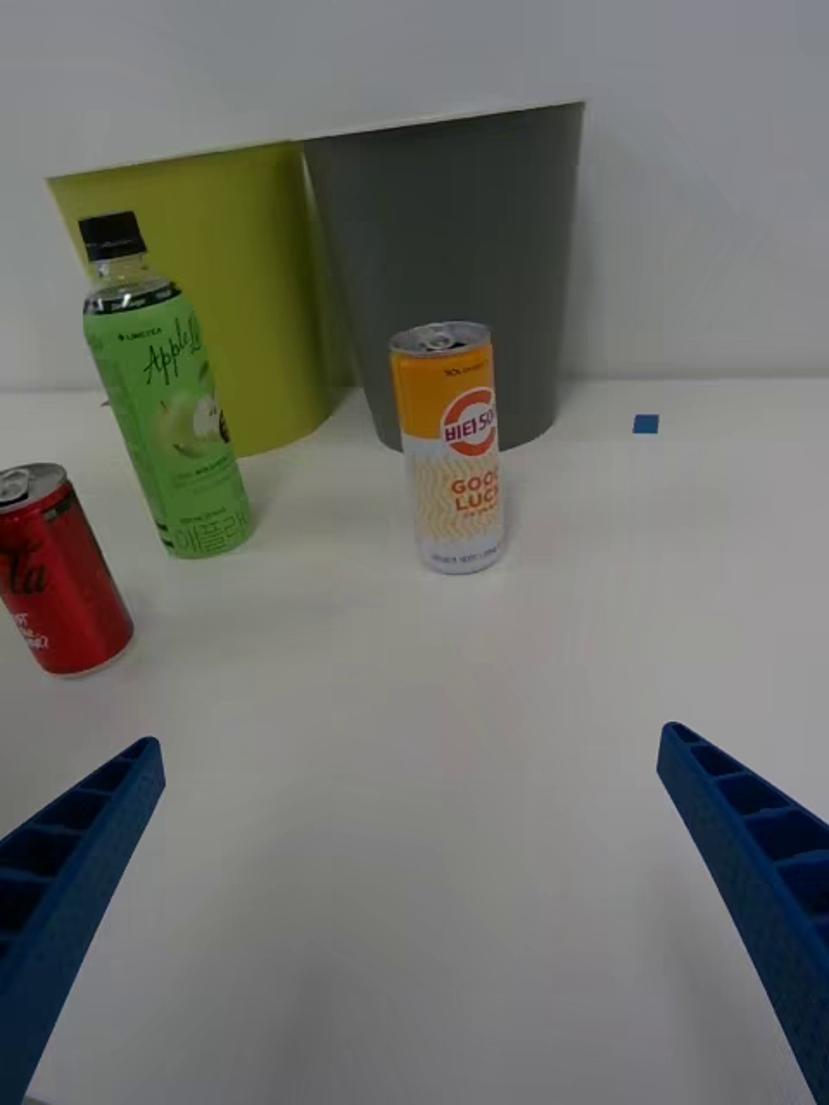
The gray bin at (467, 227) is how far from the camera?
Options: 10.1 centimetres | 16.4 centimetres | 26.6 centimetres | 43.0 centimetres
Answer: 43.0 centimetres
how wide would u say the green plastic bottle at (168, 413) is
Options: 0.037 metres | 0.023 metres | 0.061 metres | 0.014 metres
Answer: 0.061 metres
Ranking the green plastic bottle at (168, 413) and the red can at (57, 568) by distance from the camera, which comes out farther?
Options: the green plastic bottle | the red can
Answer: the green plastic bottle
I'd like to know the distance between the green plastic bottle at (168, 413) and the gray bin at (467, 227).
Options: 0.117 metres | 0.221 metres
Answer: 0.221 metres
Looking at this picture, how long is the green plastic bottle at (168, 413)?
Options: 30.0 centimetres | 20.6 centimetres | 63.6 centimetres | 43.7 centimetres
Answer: 20.6 centimetres
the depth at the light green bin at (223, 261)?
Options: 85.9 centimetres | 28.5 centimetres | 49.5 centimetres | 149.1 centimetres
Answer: 49.5 centimetres
